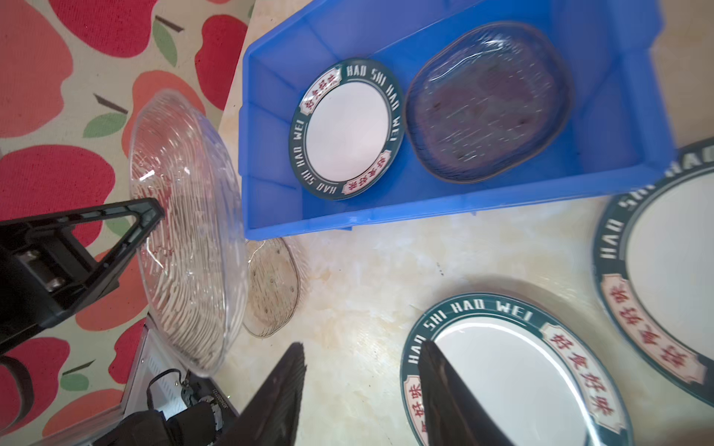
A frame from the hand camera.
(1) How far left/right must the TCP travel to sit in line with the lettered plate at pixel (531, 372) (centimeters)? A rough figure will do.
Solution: Right: 16 centimeters
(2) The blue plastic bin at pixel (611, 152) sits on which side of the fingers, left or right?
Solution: Right
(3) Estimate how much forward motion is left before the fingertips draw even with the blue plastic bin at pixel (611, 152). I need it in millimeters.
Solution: 105 millimeters
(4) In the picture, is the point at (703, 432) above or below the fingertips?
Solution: Below
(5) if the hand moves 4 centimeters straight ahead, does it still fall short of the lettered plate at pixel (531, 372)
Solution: Yes
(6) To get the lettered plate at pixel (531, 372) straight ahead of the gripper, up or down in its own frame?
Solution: Down
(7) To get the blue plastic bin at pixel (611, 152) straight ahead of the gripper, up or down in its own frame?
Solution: Up
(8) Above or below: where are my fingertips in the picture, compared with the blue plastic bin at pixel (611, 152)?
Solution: Below
